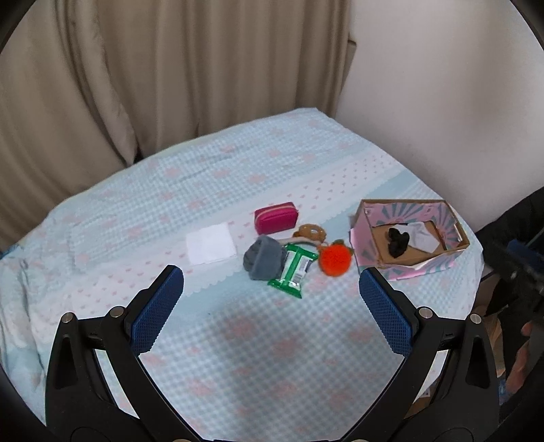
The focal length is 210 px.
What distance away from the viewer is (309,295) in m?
0.42

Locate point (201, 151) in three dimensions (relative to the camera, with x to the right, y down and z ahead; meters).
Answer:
(-0.239, -0.197, 0.664)

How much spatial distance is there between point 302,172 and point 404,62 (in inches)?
27.74

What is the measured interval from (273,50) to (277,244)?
2.635ft

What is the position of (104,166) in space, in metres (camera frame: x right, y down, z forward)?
(-0.646, -0.168, 0.605)

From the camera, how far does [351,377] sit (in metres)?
0.29

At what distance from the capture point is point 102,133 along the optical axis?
1.762 ft

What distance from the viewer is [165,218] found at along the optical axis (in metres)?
0.53

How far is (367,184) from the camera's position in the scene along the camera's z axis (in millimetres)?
657

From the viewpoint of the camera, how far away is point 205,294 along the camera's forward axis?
41.6cm

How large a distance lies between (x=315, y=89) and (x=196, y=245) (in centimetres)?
100.2

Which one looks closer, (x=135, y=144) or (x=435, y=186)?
(x=135, y=144)

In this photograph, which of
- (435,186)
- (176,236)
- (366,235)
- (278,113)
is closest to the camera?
(366,235)

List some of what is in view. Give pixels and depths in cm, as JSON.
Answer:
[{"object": "bed", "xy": [272, 340], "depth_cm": 35.9}, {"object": "orange pom-pom", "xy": [335, 259], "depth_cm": 43.7}, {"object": "green wipes packet", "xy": [293, 268], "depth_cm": 43.3}, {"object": "grey rolled sock", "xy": [263, 258], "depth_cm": 41.4}, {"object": "magenta zip pouch", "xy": [276, 217], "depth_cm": 48.9}, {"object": "white folded square", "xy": [211, 248], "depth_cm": 48.7}]

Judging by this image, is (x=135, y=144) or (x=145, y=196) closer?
(x=145, y=196)

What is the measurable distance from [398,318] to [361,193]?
0.62m

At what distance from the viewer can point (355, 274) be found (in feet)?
1.50

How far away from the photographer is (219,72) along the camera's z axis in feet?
2.24
